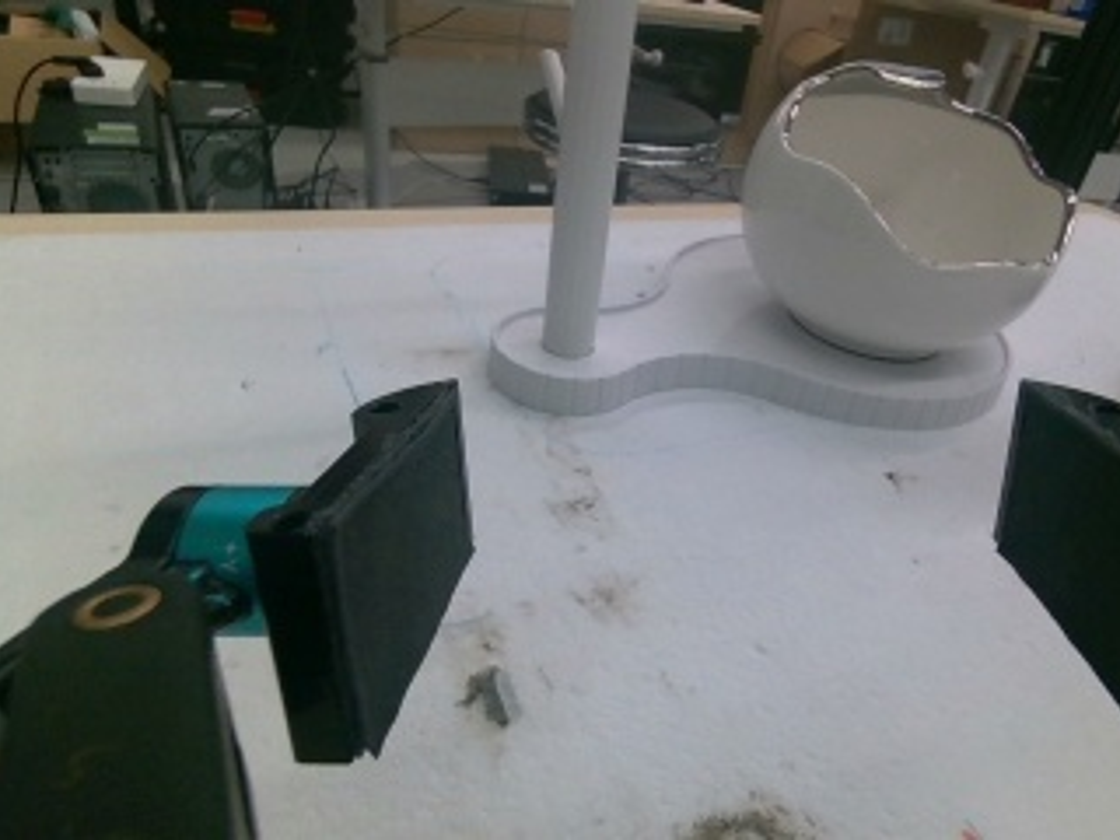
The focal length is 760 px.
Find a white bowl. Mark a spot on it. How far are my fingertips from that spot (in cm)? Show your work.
Where the fingertips would meet: pixel (733, 470), depth ≈ 11.4 cm
White bowl: pixel (908, 215), depth ≈ 37.1 cm
Forward = object depth - fingertip depth = 37.1 - 11.4 = 25.7 cm
Right of the fingertips ≈ 10.7 cm
Down from the fingertips ≈ -10.8 cm
Distance = sqrt(forward^2 + right^2 + down^2) = sqrt(25.7^2 + 10.7^2 + (-10.8)^2) = 29.9 cm
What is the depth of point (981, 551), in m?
0.255
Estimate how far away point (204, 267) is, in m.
0.321
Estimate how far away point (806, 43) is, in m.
2.633
